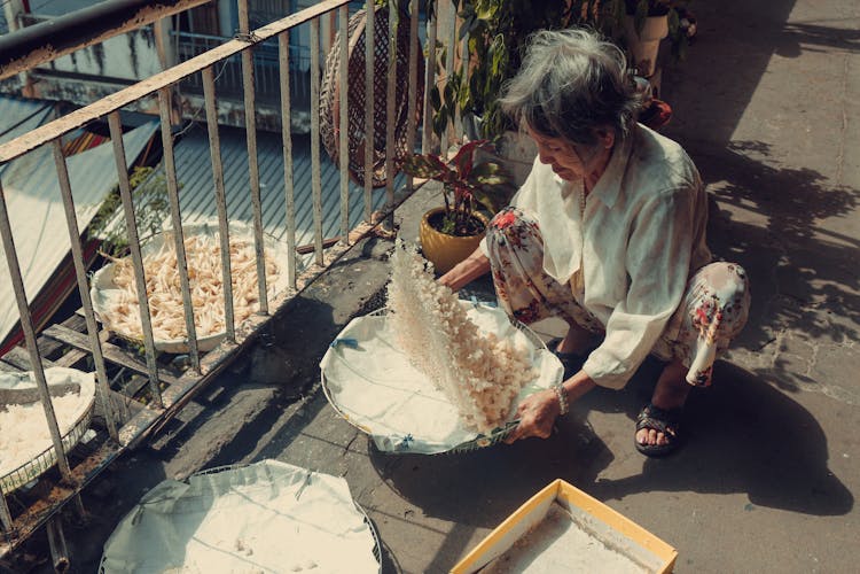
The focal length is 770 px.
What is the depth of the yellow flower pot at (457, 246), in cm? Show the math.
Edge pixels: (438, 206), (438, 277)
Real span ≈ 27.0 cm
Span in the image = 277 − 206 = 71 px
Depth = focal length × real span / span in the image = 770 × 27.0 / 71 = 292.8 cm
